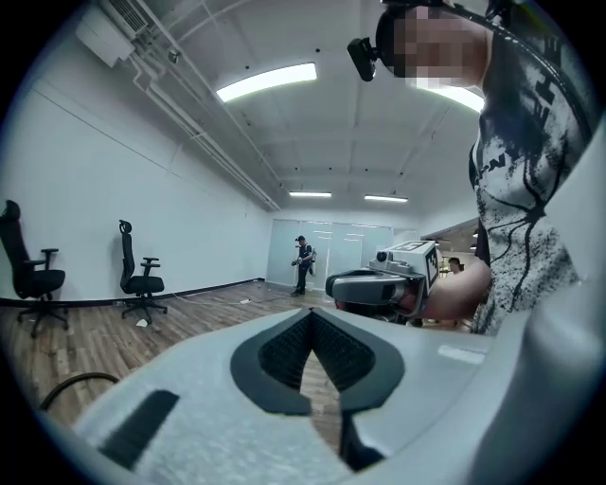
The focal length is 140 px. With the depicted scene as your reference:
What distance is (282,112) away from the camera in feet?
7.452

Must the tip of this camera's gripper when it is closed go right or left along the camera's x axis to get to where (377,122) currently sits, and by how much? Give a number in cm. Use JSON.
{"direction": "right", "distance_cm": 139.7}

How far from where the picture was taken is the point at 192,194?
230.3 centimetres

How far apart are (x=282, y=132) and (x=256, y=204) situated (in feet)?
7.921

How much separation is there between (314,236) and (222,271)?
10.129ft

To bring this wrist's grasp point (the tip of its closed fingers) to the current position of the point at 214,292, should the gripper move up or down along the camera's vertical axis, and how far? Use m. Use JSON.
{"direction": "down", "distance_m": 1.120}

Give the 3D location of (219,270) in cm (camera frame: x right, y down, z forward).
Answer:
(-210.6, 74.1, 310.8)

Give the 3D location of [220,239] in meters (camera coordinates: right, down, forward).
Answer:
(-2.066, -0.014, 3.126)

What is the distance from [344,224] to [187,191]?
175.84 inches

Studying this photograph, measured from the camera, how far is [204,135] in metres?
1.778

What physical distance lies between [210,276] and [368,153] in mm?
4791

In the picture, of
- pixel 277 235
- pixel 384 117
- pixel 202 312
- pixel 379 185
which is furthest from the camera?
pixel 277 235

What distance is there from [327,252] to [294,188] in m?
2.625

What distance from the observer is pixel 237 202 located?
11.921 ft

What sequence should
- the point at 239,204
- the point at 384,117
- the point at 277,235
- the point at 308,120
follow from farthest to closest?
the point at 277,235, the point at 239,204, the point at 308,120, the point at 384,117

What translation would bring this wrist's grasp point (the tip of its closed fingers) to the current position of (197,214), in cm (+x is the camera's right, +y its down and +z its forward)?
(-221.3, -56.3, 235.9)

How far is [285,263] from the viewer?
16.426ft

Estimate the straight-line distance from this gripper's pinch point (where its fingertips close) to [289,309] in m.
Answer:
2.842

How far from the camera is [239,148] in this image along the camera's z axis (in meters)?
2.911

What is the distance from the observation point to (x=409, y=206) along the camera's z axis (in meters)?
4.453

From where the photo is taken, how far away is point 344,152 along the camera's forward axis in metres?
3.276

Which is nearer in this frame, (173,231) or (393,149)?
(173,231)

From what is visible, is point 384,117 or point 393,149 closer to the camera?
point 384,117

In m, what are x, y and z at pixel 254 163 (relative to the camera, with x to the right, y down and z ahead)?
(-1.436, -2.096, 3.536)

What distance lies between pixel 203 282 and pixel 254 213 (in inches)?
101.91

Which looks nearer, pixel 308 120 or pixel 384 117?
pixel 384 117

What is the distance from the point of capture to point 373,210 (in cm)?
473.5
